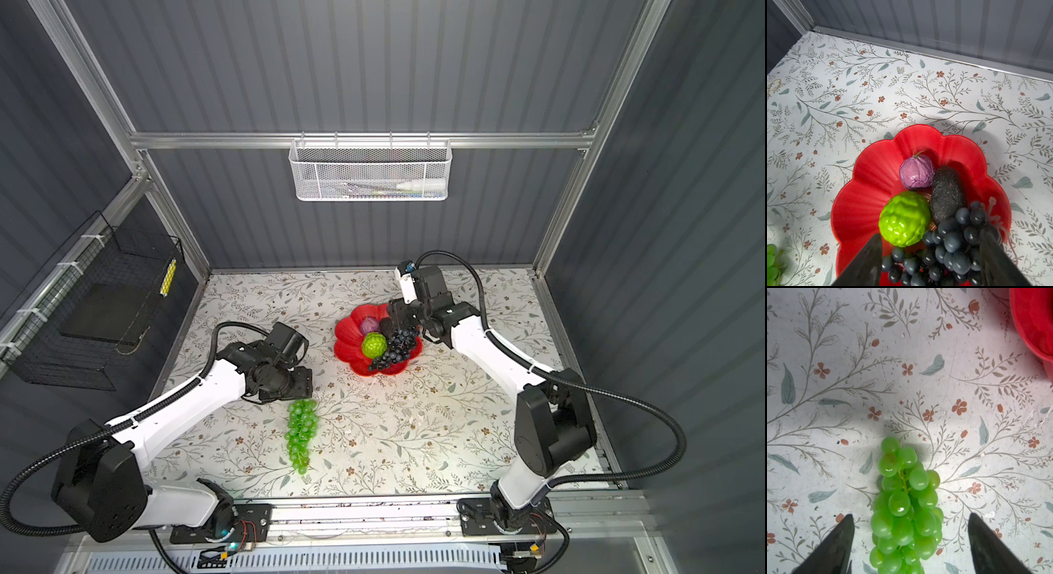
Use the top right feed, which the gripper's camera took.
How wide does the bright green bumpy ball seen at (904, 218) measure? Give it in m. About 0.063 meters.
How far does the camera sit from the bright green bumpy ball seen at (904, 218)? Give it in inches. The depth is 8.6 inches.
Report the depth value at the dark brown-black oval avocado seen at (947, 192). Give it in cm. Roughly 23.6 centimeters from the viewpoint.
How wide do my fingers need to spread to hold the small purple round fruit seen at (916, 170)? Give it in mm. 55 millimeters or so.
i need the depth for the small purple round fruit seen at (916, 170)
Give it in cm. Around 25.5 centimeters.
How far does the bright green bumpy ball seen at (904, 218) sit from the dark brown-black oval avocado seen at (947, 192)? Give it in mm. I get 66 millimeters.
